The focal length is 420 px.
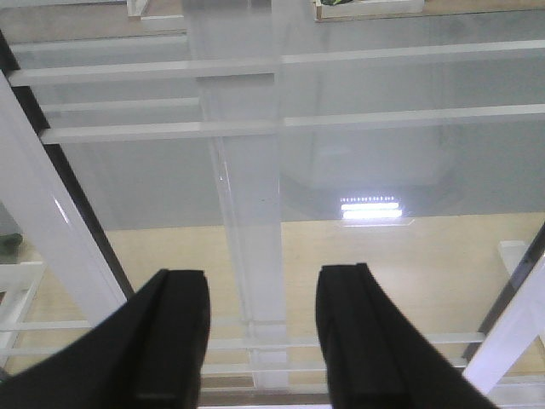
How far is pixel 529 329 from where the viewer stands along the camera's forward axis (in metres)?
0.709

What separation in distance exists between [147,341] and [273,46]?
1.133ft

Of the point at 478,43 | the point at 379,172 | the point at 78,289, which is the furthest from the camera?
the point at 78,289

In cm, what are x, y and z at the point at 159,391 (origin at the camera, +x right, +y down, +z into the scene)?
(-1.8, 3.6, 7.5)

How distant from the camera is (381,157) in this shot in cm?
46.0

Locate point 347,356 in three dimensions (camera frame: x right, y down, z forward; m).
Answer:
(0.016, 0.032, 0.080)

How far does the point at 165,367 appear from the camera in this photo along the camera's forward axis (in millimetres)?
80

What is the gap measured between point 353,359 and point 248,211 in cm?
48.6

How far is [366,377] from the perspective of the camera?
0.243 ft

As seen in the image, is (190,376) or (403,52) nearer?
(190,376)

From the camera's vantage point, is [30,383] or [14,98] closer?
[30,383]

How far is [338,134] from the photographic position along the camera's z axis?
1.470ft

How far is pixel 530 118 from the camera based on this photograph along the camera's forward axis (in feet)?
1.299

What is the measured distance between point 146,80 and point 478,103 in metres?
0.327

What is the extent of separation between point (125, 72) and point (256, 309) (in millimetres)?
460

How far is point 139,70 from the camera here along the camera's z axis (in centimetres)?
42.7

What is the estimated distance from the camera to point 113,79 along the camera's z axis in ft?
1.421

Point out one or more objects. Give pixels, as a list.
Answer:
- glass (341, 170)
